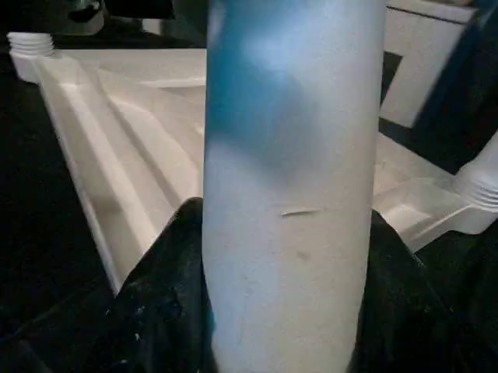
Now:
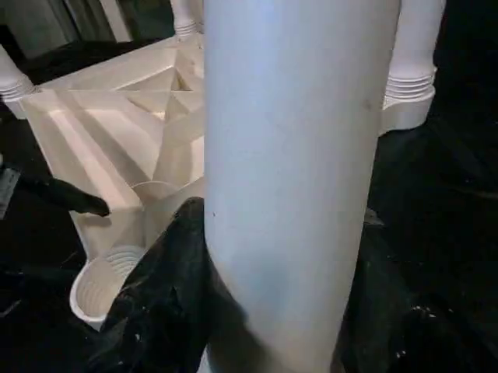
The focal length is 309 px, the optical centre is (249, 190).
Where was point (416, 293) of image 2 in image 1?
on the gripper
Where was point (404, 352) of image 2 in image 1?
on the gripper
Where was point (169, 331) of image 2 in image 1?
on the gripper
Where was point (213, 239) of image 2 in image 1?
moved
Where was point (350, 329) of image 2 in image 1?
on the gripper
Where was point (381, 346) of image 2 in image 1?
on the gripper
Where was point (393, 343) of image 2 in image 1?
on the gripper
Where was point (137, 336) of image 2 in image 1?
on the gripper
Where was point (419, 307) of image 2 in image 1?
on the gripper
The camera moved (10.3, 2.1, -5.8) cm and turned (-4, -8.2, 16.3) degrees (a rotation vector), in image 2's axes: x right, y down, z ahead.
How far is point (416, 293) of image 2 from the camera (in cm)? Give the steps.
Match in image 1: it moves with the camera, so can't triangulate
Estimated depth: about 6.3 cm
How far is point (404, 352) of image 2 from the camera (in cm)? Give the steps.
Match in image 1: it moves with the camera, so can't triangulate
Estimated depth: about 6.2 cm
